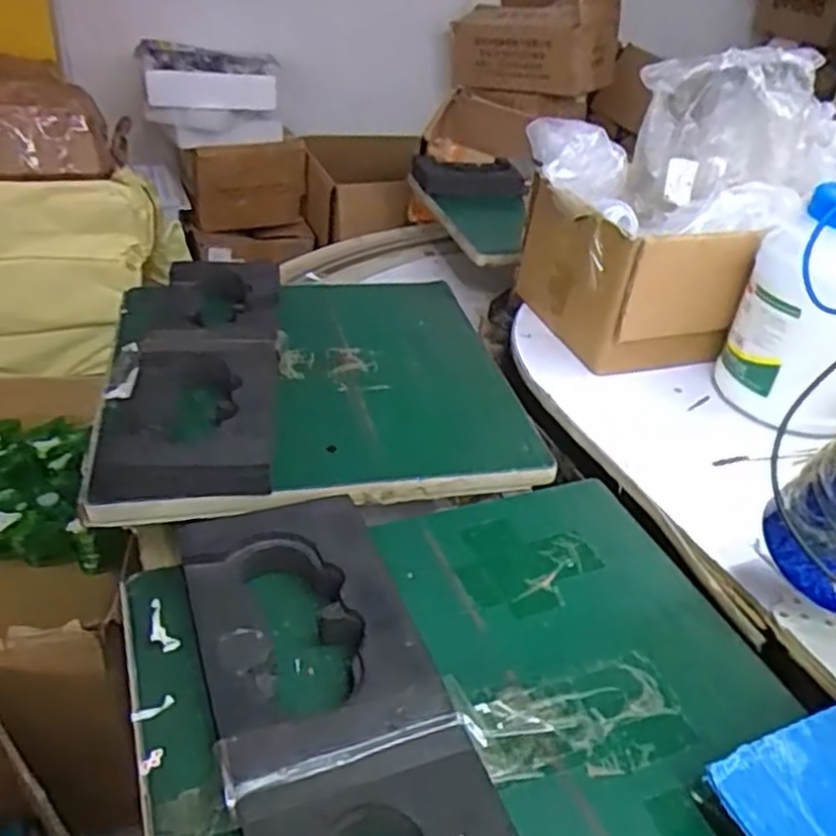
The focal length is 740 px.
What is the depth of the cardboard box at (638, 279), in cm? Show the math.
Edge pixels: (518, 265), (733, 318)
Actual size ≈ 25.1 cm
Size in the image = √((733 - 518)² + (318 - 265)²) = 221 px
Distance = focal length · actual size / size in the image = 740 · 25.1 / 221 = 84.0 cm
